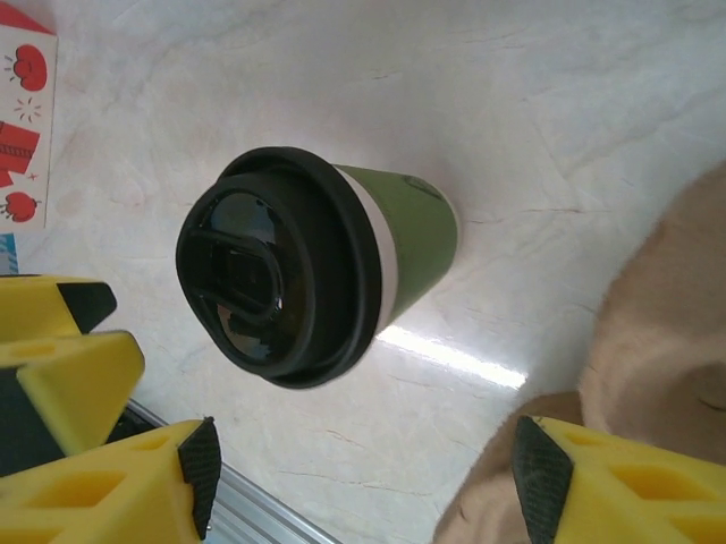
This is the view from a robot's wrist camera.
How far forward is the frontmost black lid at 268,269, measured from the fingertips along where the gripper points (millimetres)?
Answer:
65
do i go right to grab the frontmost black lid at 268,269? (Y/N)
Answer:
N
